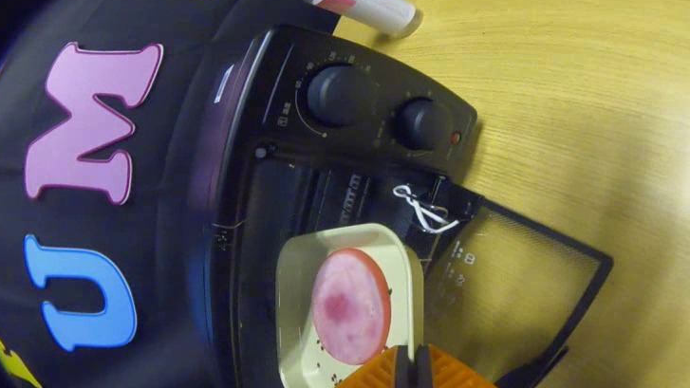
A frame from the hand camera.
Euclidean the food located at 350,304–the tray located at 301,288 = 0.053 metres.
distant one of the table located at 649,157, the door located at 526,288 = The door.
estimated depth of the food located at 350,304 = 0.174 metres.
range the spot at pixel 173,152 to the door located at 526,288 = 0.675 metres.
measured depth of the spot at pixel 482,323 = 0.219 metres.
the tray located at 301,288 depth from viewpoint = 0.214 metres.
